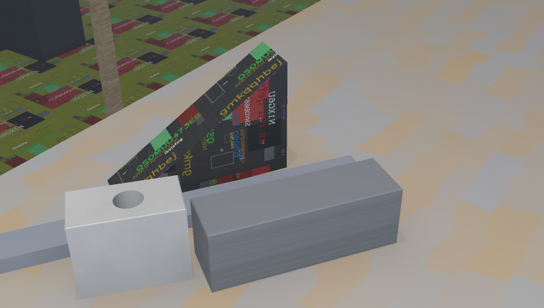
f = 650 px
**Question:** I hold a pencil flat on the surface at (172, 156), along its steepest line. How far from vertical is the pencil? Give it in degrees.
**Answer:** 56

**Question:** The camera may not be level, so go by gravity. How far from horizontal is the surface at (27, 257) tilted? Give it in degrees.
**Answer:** 90

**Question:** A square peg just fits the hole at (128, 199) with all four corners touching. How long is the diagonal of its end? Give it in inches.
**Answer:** 0.7

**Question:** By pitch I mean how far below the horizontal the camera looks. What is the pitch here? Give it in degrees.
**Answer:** 32

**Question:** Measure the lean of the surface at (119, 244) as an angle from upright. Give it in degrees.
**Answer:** 0

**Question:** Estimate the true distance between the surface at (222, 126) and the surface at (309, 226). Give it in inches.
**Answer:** 4.1

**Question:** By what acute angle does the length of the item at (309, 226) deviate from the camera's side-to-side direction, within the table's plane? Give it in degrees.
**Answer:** 21

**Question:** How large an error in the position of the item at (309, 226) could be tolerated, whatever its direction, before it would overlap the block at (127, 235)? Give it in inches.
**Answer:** 0.2

